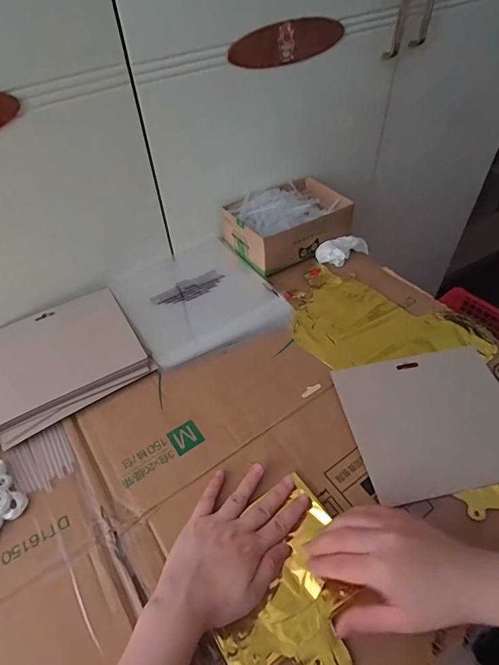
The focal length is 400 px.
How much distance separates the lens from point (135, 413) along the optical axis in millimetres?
479

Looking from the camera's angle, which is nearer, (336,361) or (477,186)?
(336,361)

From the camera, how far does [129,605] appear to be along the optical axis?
13.81 inches

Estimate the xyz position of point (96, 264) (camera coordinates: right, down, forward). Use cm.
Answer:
(-26.9, -11.9, 69.7)

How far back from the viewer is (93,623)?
0.34m

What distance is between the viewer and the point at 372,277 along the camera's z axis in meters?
0.62

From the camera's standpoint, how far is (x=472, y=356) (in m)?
0.50

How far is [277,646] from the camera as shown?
0.32 meters

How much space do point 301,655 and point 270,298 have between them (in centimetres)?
41.6

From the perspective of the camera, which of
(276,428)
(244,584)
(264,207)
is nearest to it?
(244,584)

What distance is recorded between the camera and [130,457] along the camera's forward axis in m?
0.44

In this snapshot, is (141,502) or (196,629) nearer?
(196,629)

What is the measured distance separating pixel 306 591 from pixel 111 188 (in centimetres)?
65.9

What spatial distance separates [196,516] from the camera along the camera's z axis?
1.244 ft

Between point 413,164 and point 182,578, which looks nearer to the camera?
point 182,578

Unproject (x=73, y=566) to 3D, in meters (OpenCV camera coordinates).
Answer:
(-0.164, 0.219, 0.370)

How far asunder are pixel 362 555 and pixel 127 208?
2.098ft

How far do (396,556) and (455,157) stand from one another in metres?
1.06

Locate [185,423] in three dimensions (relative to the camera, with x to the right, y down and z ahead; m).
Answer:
(-0.075, 0.107, 0.465)

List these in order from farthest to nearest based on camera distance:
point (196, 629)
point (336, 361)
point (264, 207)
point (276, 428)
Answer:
point (264, 207)
point (336, 361)
point (276, 428)
point (196, 629)

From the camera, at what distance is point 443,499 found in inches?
15.80

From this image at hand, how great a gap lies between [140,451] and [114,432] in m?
0.04

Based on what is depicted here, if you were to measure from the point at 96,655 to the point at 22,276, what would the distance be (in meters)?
0.54
